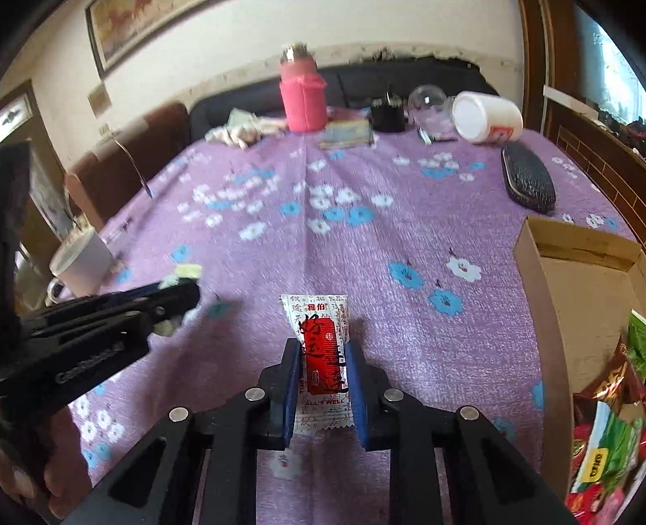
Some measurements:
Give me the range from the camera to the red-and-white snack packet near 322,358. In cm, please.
11.5 cm.
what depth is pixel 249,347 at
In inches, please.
6.1 in.
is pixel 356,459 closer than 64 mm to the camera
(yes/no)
No.
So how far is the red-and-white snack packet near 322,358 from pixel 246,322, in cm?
7.4 cm.
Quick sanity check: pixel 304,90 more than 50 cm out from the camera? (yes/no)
No.
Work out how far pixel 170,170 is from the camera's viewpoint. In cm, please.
44.4 cm.
